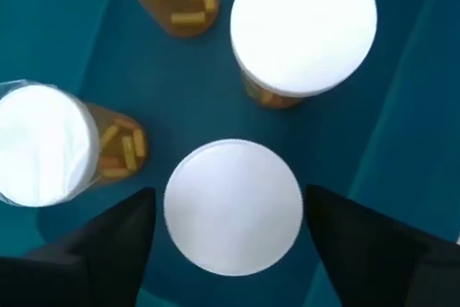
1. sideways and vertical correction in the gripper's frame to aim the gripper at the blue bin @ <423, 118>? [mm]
88 millimetres right and 24 millimetres up
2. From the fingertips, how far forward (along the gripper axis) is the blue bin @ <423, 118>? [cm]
2.8 centimetres
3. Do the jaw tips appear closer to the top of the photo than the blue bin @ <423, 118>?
no
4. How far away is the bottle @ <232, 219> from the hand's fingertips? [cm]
1.7 centimetres
